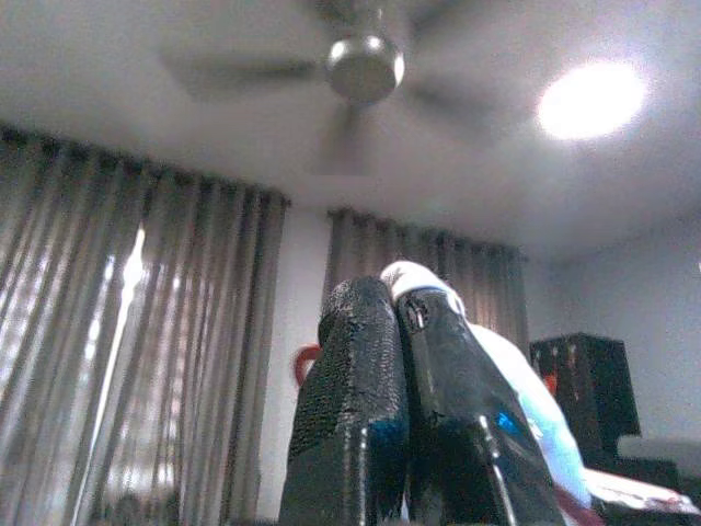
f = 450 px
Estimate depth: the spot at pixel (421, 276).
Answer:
Somewhere near 9.2 cm.
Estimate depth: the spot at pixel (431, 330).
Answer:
Somewhere near 7.2 cm.
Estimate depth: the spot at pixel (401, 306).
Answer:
Somewhere near 8.2 cm.
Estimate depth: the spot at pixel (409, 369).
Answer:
Somewhere near 6.8 cm.
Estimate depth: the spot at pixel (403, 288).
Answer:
Somewhere near 8.7 cm.
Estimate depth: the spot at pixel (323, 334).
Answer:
Somewhere near 7.8 cm.
